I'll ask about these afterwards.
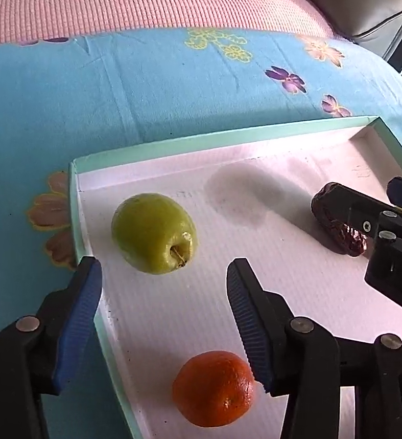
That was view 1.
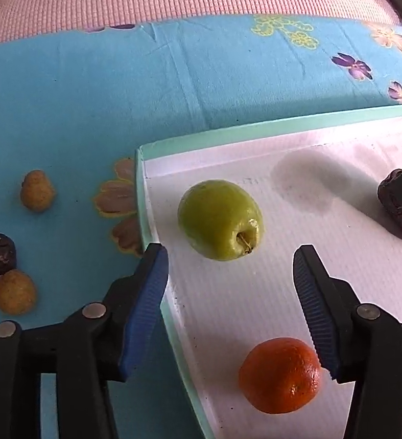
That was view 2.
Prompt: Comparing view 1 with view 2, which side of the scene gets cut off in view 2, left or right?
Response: right

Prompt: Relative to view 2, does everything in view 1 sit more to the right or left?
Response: left

